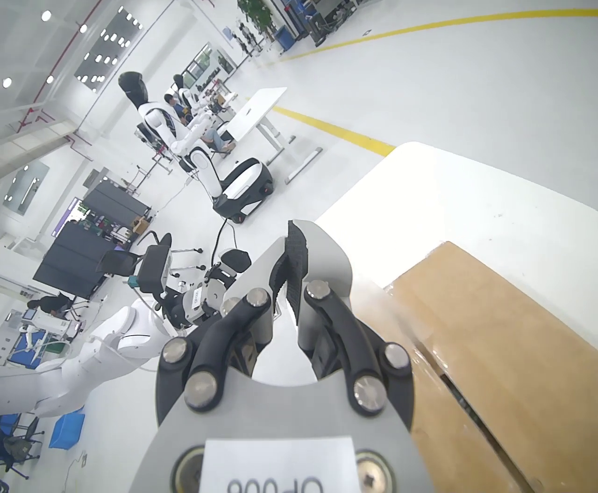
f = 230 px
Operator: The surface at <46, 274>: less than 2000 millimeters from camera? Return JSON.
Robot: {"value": false}
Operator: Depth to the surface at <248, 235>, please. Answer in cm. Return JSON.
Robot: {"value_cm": 213.7}
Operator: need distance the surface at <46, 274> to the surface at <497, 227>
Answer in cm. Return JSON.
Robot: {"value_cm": 613.4}
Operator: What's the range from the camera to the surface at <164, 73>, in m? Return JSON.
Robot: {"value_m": 5.523}
